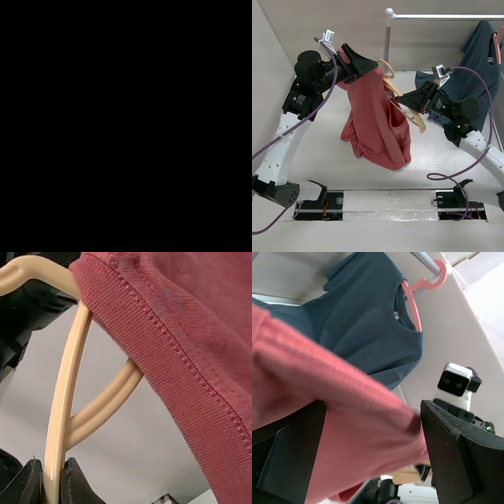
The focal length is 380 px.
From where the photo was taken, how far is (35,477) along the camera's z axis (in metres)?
0.117

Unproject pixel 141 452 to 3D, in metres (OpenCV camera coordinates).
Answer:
(0.033, 0.169, 0.855)

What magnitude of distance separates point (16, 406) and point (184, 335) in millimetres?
707

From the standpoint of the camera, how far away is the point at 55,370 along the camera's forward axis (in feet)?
2.530

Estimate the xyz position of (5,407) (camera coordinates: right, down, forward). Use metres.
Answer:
(-0.264, 0.064, 0.802)

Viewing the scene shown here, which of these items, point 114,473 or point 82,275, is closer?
point 82,275

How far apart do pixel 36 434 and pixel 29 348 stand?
201 millimetres

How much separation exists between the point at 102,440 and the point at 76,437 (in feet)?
2.350

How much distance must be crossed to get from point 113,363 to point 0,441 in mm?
319

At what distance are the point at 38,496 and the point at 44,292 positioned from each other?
224 mm

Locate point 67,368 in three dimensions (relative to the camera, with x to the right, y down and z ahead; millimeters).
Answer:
(-22, -3, 140)

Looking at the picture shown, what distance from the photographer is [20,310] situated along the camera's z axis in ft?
1.090

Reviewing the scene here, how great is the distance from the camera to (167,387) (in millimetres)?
147

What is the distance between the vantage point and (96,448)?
852 millimetres

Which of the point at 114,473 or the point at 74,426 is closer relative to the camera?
the point at 74,426

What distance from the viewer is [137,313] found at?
5.77 inches

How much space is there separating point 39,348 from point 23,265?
24.62 inches

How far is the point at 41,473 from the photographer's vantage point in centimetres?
12.5

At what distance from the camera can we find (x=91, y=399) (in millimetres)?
803

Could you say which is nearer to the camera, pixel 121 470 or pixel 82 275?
pixel 82 275

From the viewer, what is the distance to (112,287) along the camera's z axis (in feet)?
0.480
